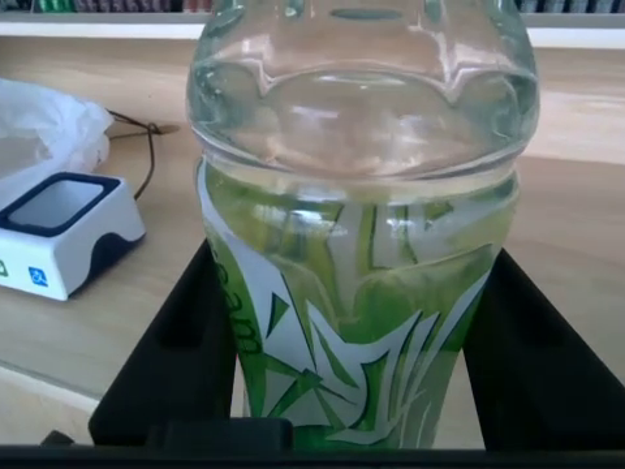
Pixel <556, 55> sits 0.531 metres from the camera.
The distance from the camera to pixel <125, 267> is 0.439 metres.
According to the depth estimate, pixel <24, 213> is 0.408 metres from the camera.
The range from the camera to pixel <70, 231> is 0.383 metres.
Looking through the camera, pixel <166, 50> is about 0.754 metres away.
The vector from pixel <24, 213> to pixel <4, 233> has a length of 0.037 metres.
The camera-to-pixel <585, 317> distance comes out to 0.358 metres.
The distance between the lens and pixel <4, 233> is 0.377 metres.
